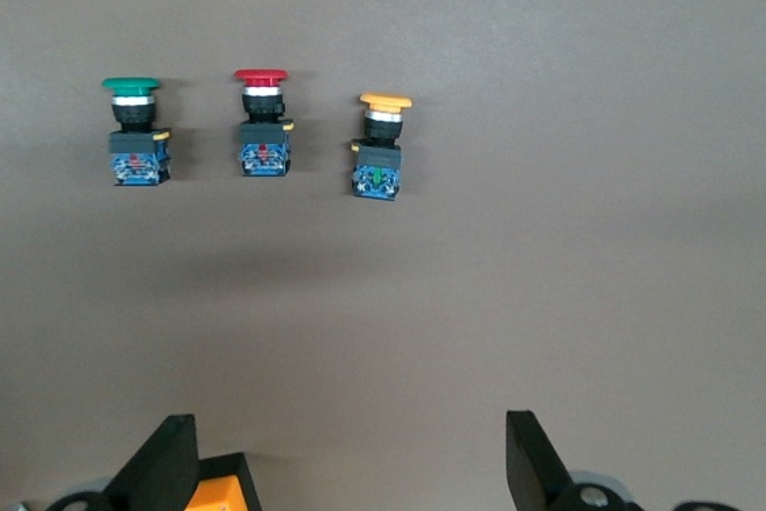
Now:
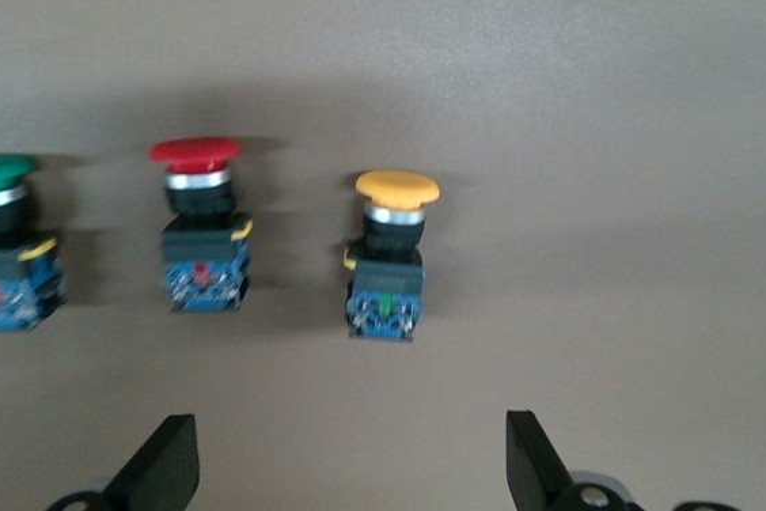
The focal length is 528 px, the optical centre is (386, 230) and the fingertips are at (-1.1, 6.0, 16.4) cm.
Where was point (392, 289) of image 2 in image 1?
[381, 164]
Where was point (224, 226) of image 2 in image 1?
[278, 121]
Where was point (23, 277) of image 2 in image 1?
[153, 152]
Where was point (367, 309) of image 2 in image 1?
[366, 178]
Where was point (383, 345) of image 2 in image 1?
[376, 203]
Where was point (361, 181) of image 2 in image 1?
[364, 95]
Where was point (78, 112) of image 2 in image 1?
[187, 51]
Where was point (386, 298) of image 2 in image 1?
[377, 171]
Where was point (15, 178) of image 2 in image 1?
[150, 89]
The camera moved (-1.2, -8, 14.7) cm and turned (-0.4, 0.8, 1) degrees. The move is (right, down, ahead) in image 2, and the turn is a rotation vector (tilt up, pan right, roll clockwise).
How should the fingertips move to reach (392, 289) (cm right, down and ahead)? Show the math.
Match in image 1: (381, 164)
Lens distortion: small
Corrected for the turn = (381, 164) rotated by (0.4, -0.8, -1) degrees = (372, 160)
Disparity in y = 160 - 289 = -129 px
Pixels from centre = 160 - 230 = -70 px
Depth = (focal length · move down - pixels from centre · move ahead) / disparity = (528 · (-8) - (-70) · 14.7) / (-129) = (-4224 - (-1029)) / (-129) = -3195 / (-129) = 24.8 cm
Right of the camera = (x - centre x) · depth / focal length = (392 - 386) · 24.8 / 528 = 0.3 cm
Down from the camera = (y - centre y) · depth / focal length = (289 - 230) · 24.8 / 528 = 2.8 cm
From the fingertips = (right, down, depth) - fingertips = (0.3, 2.8, 24.8) - (-1.1, 6.0, 16.4) = (1.4, -3.2, 8.4) cm
Is that point where the fingertips would close? no
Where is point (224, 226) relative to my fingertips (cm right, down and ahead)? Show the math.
Match in image 1: (278, 121)
Lens distortion: small
Corrected for the turn = (278, 121) rotated by (0.4, -0.8, -1) degrees = (268, 119)
Disparity in y = 119 - 226 = -107 px
Pixels from centre = 119 - 230 = -111 px
Depth = (focal length · move down - pixels from centre · move ahead) / disparity = (528 · (-8) - (-111) · 14.7) / (-107) = (-4224 - (-1631.7)) / (-107) = -2592.3 / (-107) = 24.2 cm
Right of the camera = (x - centre x) · depth / focal length = (224 - 386) · 24.2 / 528 = -7.4 cm
Down from the camera = (y - centre y) · depth / focal length = (226 - 230) · 24.2 / 528 = -0.2 cm
From the fingertips = (right, down, depth) - fingertips = (-7.4, -0.2, 24.2) - (-1.1, 6.0, 16.4) = (-6.3, -6.2, 7.8) cm
Is that point where the fingertips would close? no
